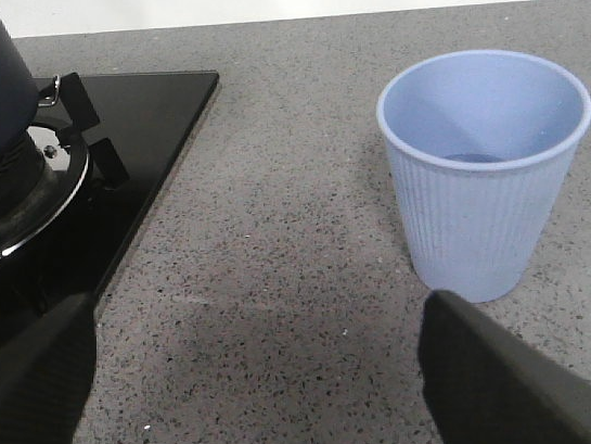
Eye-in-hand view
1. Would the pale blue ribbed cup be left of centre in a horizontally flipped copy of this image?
Yes
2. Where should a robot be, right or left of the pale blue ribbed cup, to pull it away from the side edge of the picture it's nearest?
Left
